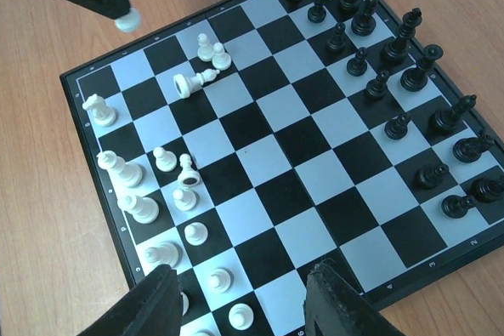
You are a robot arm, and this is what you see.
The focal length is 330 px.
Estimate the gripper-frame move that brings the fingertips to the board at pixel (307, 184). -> 4.6 cm to the right, 4.5 cm down, 14.0 cm forward
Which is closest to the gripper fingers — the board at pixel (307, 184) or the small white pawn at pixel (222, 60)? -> board
